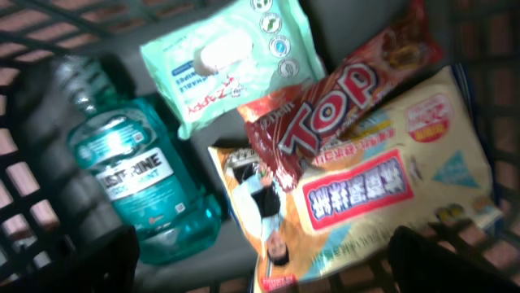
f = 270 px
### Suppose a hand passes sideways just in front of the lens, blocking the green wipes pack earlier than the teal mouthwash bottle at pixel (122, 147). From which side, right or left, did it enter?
right

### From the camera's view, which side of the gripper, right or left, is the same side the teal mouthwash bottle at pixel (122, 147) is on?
left

